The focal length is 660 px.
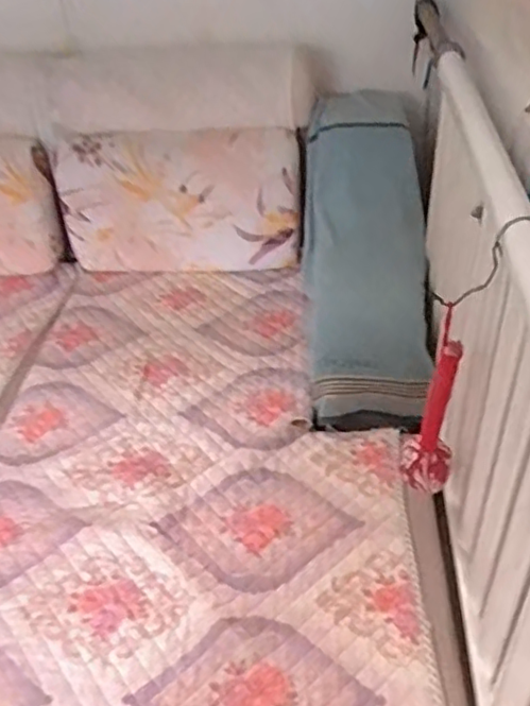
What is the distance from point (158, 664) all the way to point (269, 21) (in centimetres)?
145.5

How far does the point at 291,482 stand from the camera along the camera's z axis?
1116mm

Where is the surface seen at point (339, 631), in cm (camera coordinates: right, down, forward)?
(10.4, 38.9, 91.7)

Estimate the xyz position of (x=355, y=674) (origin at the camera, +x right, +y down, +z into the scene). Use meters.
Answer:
(0.120, 0.427, 0.870)

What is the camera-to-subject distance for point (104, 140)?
1444 millimetres

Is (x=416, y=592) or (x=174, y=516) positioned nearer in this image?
(x=416, y=592)

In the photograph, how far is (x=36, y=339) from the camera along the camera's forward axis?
1429mm

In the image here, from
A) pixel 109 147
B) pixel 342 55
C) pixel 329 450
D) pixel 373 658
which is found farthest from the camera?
pixel 342 55

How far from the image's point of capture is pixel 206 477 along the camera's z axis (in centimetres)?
113.9

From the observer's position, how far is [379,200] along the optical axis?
123.1cm

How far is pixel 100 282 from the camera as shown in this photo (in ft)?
5.148

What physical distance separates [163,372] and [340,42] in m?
1.009

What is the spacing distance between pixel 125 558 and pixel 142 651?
148 millimetres

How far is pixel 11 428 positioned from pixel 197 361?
378mm

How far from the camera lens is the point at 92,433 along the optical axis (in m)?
1.219

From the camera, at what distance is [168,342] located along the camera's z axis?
142.1 centimetres

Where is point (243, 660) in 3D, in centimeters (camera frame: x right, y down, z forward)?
(-2.8, 41.4, 88.6)

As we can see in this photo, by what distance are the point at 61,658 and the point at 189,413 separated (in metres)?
0.482

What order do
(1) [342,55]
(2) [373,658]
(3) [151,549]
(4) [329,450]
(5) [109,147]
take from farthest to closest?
1. (1) [342,55]
2. (5) [109,147]
3. (4) [329,450]
4. (3) [151,549]
5. (2) [373,658]

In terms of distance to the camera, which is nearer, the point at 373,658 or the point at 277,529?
the point at 373,658

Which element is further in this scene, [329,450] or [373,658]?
[329,450]

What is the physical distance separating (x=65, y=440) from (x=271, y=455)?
379 mm

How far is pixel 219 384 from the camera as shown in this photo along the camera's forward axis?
4.339 feet
